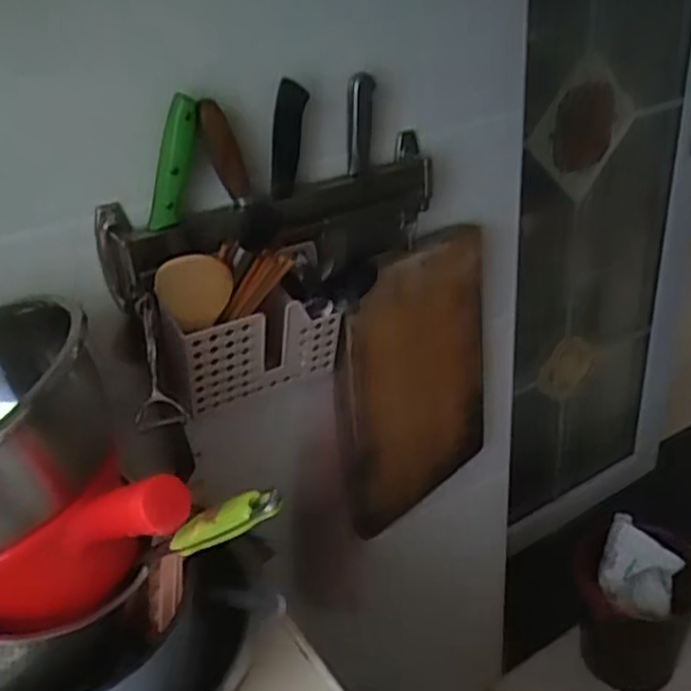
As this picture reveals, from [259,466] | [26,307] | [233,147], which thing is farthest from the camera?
[259,466]

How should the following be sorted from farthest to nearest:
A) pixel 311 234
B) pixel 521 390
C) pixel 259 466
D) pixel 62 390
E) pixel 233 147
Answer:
pixel 521 390, pixel 259 466, pixel 311 234, pixel 233 147, pixel 62 390

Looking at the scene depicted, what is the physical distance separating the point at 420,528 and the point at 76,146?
744mm

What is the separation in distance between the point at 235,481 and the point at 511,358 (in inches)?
20.13

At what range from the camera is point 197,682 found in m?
0.700

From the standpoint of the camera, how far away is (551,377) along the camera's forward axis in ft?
5.416

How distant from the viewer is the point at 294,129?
2.343 ft

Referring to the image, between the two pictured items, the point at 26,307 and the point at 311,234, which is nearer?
the point at 26,307

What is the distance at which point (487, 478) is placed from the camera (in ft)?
4.156

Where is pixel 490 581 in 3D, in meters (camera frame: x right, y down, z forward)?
(0.279, 0.454, 1.423)

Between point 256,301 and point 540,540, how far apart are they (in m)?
1.396

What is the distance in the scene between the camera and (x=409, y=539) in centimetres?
113.6

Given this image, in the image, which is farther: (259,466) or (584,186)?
(584,186)

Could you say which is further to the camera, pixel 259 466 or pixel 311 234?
pixel 259 466

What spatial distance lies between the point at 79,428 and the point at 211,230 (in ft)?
0.959

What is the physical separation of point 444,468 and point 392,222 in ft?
1.384

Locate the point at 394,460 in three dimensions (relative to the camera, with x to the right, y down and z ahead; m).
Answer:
(0.071, 0.167, 1.073)

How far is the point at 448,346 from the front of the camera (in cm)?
103.2

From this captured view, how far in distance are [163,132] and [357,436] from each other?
49.4 cm

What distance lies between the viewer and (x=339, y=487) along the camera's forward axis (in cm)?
100.0

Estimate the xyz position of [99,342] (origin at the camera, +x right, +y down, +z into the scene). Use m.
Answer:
(-0.250, -0.003, 0.753)

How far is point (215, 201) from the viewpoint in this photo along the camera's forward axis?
756 mm

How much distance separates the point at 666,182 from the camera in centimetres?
166.4
